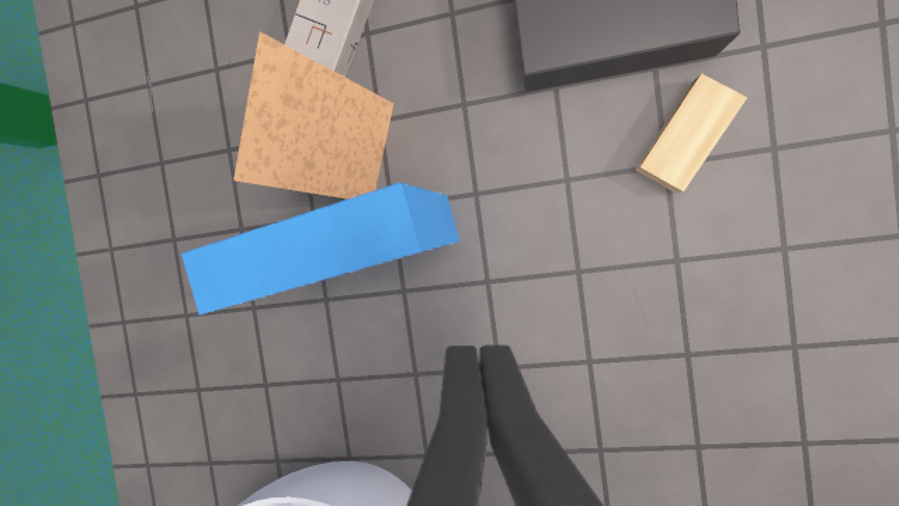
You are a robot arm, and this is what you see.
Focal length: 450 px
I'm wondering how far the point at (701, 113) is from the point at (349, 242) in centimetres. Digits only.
15

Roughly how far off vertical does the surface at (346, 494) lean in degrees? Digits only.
5

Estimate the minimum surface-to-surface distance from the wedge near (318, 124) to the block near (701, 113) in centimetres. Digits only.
12

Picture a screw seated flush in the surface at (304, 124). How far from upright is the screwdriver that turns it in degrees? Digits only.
75

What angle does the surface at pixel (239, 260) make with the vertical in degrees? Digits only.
90

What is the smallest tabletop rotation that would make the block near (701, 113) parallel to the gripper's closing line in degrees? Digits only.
58

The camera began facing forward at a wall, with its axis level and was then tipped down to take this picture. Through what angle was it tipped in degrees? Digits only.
78

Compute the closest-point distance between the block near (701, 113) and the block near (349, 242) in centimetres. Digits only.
9

